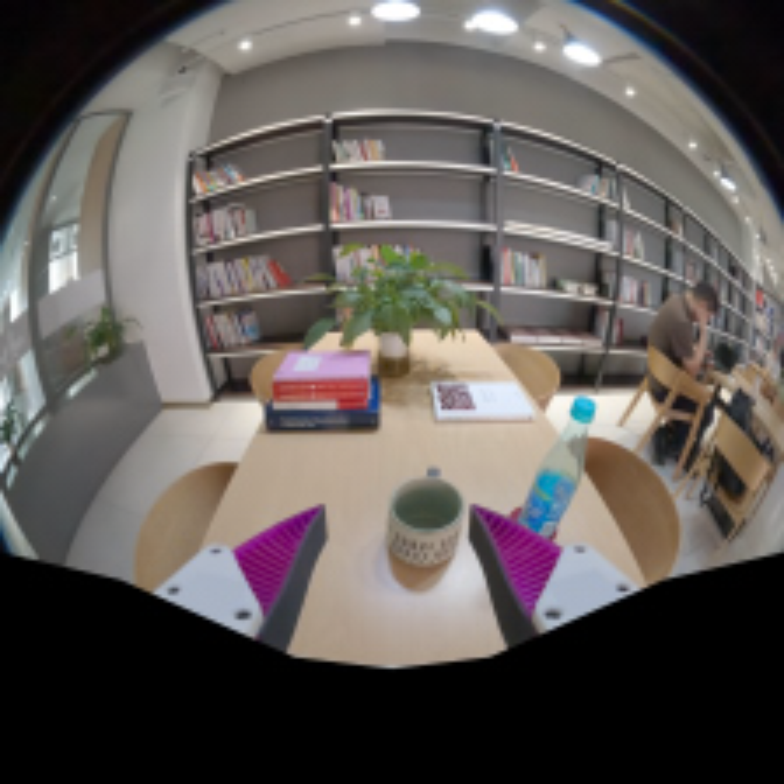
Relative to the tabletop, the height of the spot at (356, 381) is 10.7 cm.
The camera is 38.5 cm above the tabletop.
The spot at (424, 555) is 4.0 cm above the tabletop.
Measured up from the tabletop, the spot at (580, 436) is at 18.8 cm.
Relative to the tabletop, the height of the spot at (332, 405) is 5.4 cm.
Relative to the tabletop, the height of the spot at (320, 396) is 7.6 cm.
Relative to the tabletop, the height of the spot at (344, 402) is 6.1 cm.
